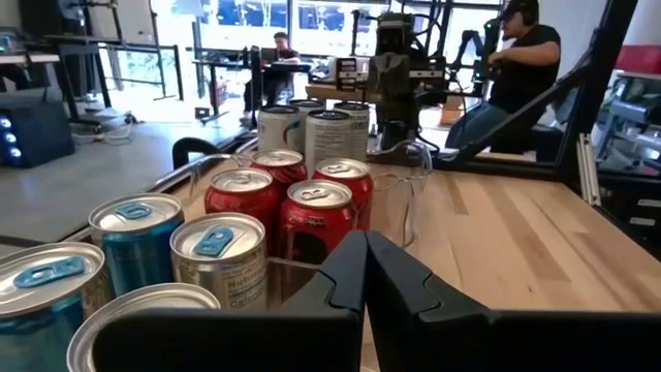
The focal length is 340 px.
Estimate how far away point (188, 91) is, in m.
3.68
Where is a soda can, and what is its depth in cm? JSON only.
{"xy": [134, 222], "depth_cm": 26.4}
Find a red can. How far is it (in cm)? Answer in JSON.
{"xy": [341, 174], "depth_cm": 34.7}
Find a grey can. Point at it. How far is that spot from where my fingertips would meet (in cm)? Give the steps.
Where the fingertips would meet: pixel (364, 247), depth ≈ 11.0 cm
Grey can: pixel (219, 242), depth ≈ 24.6 cm
Ahead = object depth - fingertip depth = 24.6 - 11.0 = 13.6 cm
Right of the fingertips ≈ -9.4 cm
Down from the fingertips ≈ 2.0 cm
Straight-line distance = √(ahead² + right² + down²) = √(13.6² + (-9.4)² + 2.0²) = 16.7 cm
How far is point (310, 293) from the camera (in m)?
0.07
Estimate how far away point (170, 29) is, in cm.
345.5
